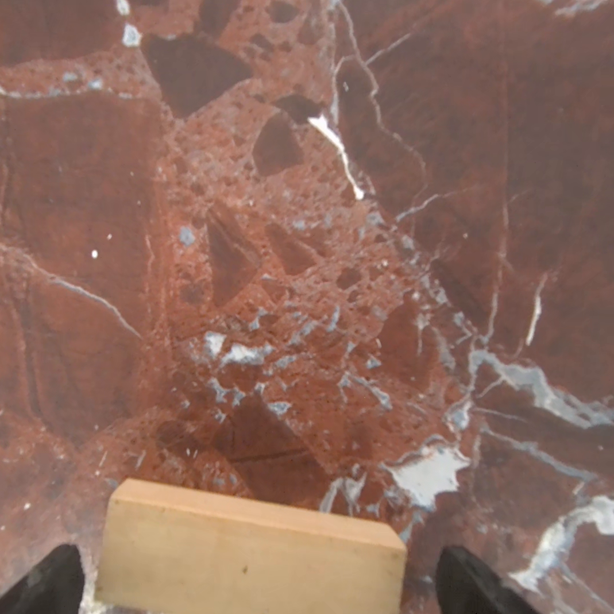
**How far would the fingers have to move in a straight line to touch the tan bar at pixel (250, 568)?**
2 mm

